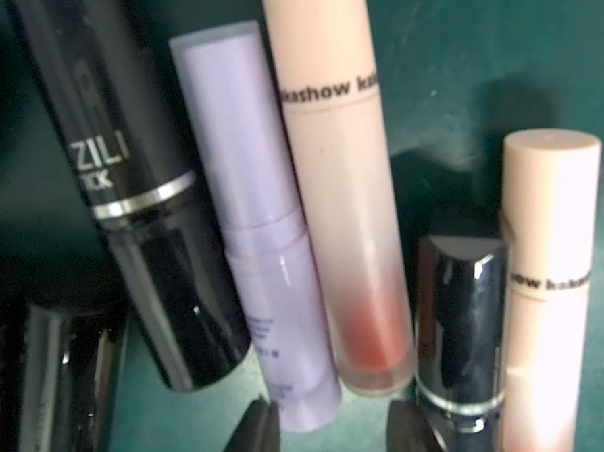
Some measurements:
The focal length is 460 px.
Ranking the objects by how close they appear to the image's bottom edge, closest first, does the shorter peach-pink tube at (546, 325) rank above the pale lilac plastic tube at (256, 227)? yes
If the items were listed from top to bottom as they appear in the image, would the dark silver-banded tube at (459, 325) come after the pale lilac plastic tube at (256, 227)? yes
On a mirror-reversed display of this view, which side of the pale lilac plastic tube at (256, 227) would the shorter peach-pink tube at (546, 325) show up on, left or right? left
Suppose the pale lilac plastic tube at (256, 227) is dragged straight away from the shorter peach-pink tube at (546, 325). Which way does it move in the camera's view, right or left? left
